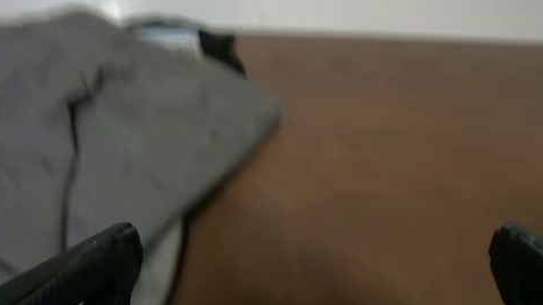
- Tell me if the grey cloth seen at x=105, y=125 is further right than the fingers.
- no
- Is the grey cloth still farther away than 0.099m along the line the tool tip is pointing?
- yes
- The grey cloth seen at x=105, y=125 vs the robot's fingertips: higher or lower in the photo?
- higher
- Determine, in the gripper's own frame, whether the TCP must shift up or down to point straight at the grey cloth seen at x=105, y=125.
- down
